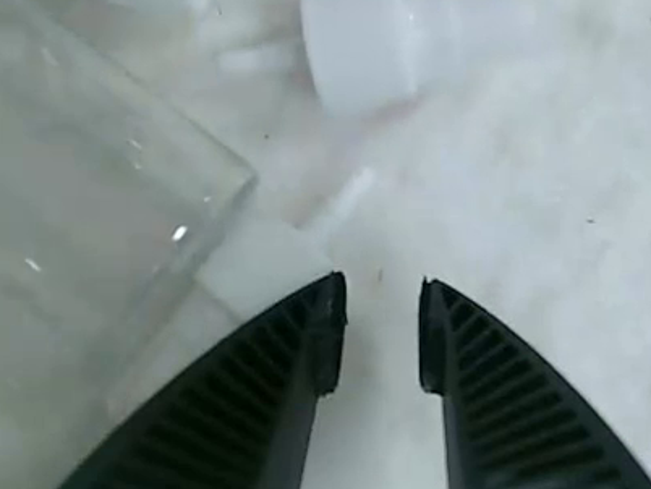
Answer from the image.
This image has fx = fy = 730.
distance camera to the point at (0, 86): 0.144 metres.
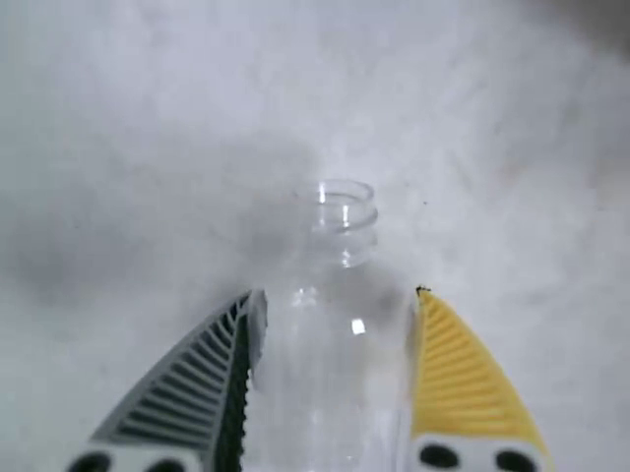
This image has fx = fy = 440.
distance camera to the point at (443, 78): 0.111 metres.
